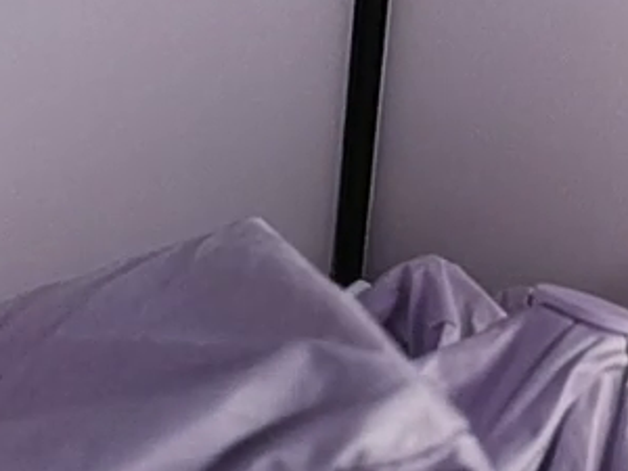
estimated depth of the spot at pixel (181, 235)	27.5 inches.
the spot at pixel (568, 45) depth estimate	28.5 inches.
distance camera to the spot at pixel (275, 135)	30.8 inches.
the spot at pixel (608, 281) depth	30.8 inches.
